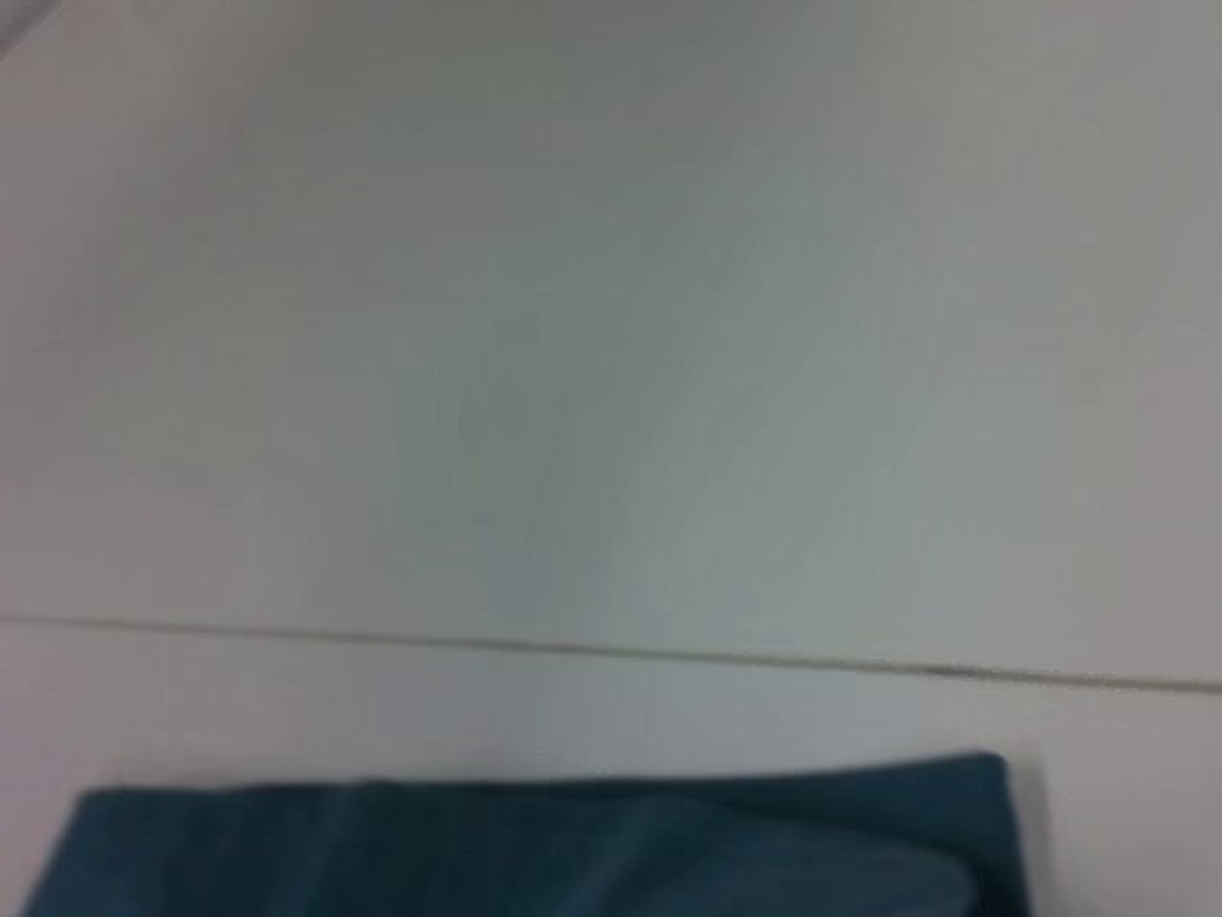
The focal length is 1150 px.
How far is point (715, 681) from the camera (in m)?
0.329
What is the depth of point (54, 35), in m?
0.843
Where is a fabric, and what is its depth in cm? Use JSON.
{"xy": [842, 845], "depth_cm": 28.3}
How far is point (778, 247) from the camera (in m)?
0.459
